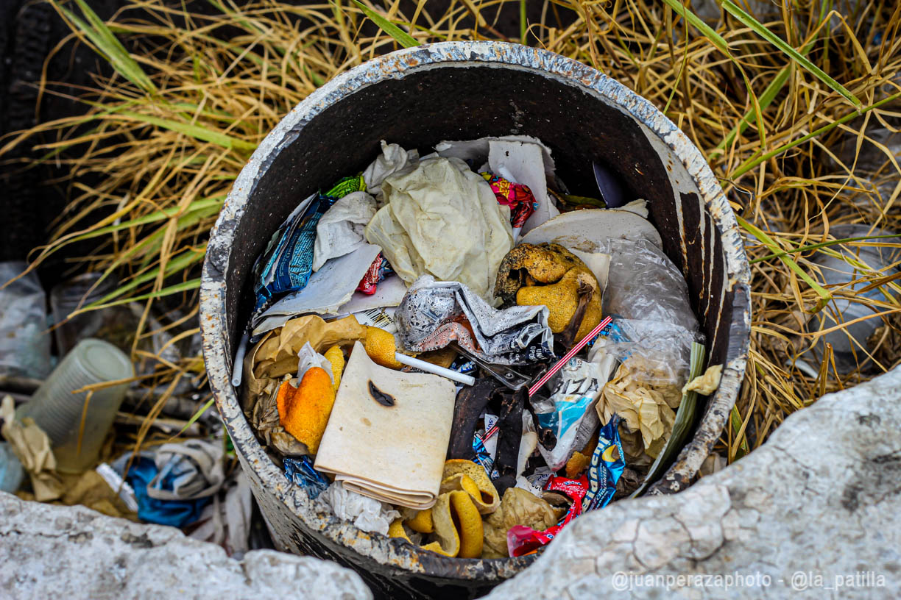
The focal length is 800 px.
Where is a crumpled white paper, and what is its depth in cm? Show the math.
Pixel: (443, 225)
Edge pixels: (382, 189), (499, 261)
Span in pixels = sqrt((499 - 382)**2 + (261 - 189)**2) = 137 px
Physical span ~ 12.4 cm
Distance = focal length * physical span / span in pixels = 800 * 12.4 / 137 = 72.4 cm
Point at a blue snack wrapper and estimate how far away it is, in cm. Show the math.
Pixel: (296, 245)
Edge pixels: (254, 309), (344, 177)
Span in pixels = sqrt((344 - 254)**2 + (309 - 177)**2) = 160 px
Physical span ~ 13.6 cm
Distance = focal length * physical span / span in pixels = 800 * 13.6 / 160 = 68.0 cm
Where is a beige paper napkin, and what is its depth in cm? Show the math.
Pixel: (389, 431)
Edge pixels: (358, 342), (401, 506)
Span in pixels = sqrt((401 - 358)**2 + (506 - 342)**2) = 170 px
Physical span ~ 12.8 cm
Distance = focal length * physical span / span in pixels = 800 * 12.8 / 170 = 60.2 cm
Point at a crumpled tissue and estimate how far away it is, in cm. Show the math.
Pixel: (472, 324)
Edge pixels: (398, 308), (551, 342)
Span in pixels = sqrt((551 - 398)**2 + (342 - 308)**2) = 157 px
Physical span ~ 13.2 cm
Distance = focal length * physical span / span in pixels = 800 * 13.2 / 157 = 67.3 cm
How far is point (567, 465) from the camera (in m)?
0.64
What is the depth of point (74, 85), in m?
0.96
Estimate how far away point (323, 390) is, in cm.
60.9
